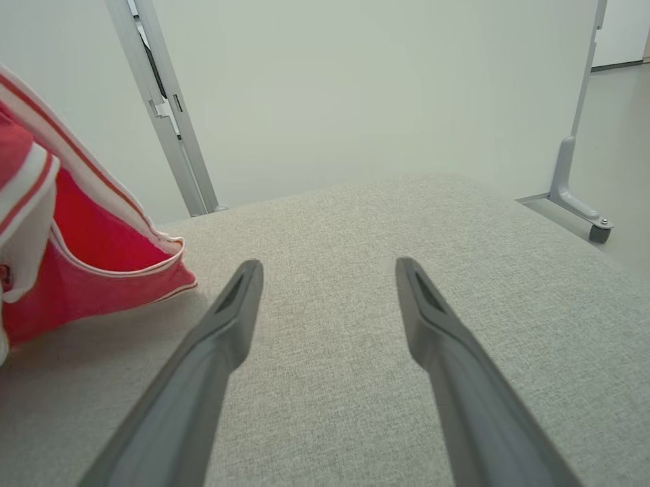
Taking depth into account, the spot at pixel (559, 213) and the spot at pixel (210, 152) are 1.005m apart.
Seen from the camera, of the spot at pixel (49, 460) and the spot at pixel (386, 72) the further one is the spot at pixel (386, 72).
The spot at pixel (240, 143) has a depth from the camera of 0.749m.
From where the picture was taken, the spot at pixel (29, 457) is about 0.192m away.
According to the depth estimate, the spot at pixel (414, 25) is 0.699m from the camera.
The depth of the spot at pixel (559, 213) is 1.004m.
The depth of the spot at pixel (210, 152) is 0.746m.
